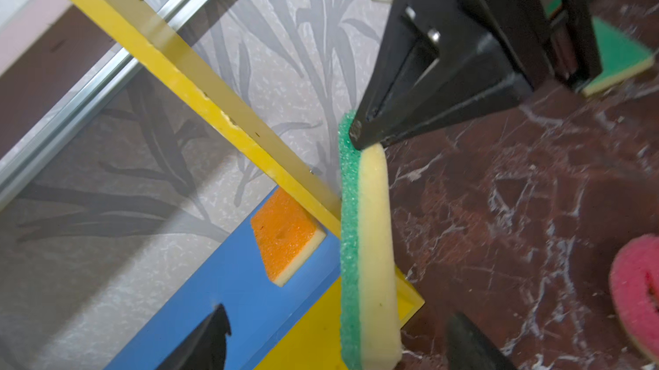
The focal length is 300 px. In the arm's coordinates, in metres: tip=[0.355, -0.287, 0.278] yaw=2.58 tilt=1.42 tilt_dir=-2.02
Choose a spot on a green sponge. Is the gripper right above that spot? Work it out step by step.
Green sponge: pixel (370, 338)
Going straight down, the gripper lands at: (367, 356)
Offset right in the image ≈ 0.002 m
Offset up in the image ≈ 0.005 m
Image right, in the arm's axes = (cos(yaw), sin(yaw)) = (cos(2.58), sin(2.58)) = (-0.846, 0.533)
Image up, in the arm's axes = (-sin(yaw), cos(yaw)) = (-0.533, -0.846)
Move = offset right × image right + offset up × image up = 0.002 × (-0.846, 0.533) + 0.005 × (-0.533, -0.846) = (-0.004, -0.003) m
Goal = tip + move = (0.355, -0.287) + (-0.004, -0.003) = (0.351, -0.290) m
Distance to move = √((-0.004)² + (-0.003)²) = 0.005 m
Lined up (within 0.02 m)? 0.005 < 0.02, so yes
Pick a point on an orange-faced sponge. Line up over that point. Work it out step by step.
Orange-faced sponge: pixel (289, 232)
Going straight down, the gripper lands at: (367, 356)
Offset right in the image ≈ -0.128 m
Offset up in the image ≈ 0.168 m
Image right, in the arm's axes = (cos(yaw), sin(yaw)) = (cos(2.58), sin(2.58)) = (-0.846, 0.533)
Image up, in the arm's axes = (-sin(yaw), cos(yaw)) = (-0.533, -0.846)
Move = offset right × image right + offset up × image up = -0.128 × (-0.846, 0.533) + 0.168 × (-0.533, -0.846) = (0.019, -0.210) m
Goal = tip + move = (0.355, -0.287) + (0.019, -0.210) = (0.374, -0.497) m
Distance to move = √(0.019² + (-0.210)²) = 0.211 m
Lined up before the move (within 0.02 m)? 0.211 ≥ 0.02, so no
